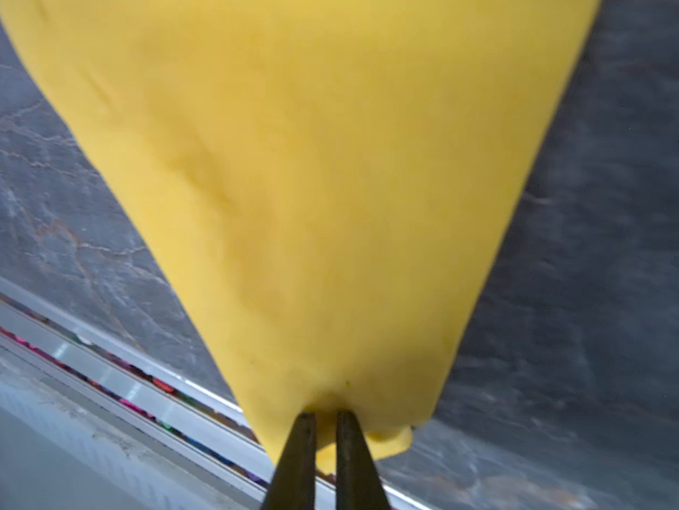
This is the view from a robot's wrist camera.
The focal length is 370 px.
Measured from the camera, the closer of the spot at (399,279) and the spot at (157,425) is the spot at (399,279).
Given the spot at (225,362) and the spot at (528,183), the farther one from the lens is the spot at (225,362).
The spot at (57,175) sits 11.8cm from the camera.
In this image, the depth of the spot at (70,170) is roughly 11.4cm.
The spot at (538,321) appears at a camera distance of 8.1cm.
